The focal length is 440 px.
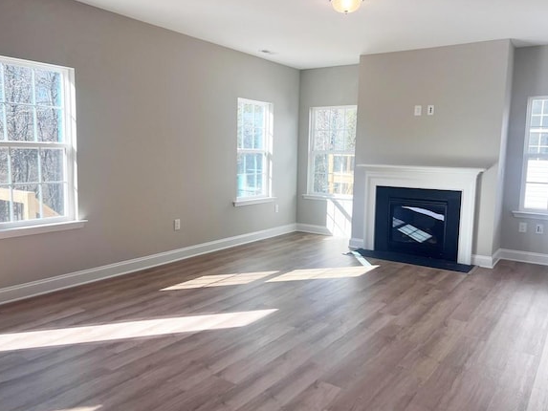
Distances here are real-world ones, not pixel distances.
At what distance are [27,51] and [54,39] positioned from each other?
10.6 inches

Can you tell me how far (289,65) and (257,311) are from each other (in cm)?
431

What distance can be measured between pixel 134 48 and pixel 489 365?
4.09m

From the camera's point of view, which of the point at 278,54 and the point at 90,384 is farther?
the point at 278,54

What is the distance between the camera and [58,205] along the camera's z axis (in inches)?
157

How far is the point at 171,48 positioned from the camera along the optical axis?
4.81m

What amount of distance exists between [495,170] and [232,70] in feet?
11.1

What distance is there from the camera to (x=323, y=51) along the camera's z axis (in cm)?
563

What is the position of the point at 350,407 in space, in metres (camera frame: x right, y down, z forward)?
(0.39, 1.03, 2.24)

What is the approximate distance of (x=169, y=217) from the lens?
16.5ft

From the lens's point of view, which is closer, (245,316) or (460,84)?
(245,316)

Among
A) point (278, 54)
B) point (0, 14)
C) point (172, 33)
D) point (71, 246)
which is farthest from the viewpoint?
point (278, 54)

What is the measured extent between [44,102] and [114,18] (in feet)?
3.60

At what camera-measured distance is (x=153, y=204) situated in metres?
4.80

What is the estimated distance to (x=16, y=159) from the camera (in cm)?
362

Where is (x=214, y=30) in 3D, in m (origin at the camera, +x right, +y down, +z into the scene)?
(-0.64, -1.89, 4.73)

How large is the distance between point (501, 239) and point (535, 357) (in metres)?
2.98

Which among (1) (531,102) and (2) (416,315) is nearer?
(2) (416,315)

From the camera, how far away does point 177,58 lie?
489 cm

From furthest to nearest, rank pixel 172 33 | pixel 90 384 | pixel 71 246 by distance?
pixel 172 33 > pixel 71 246 > pixel 90 384

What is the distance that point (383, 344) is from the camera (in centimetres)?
300

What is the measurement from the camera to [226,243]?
19.2ft

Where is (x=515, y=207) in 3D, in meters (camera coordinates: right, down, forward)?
(2.95, 0.03, 5.46)
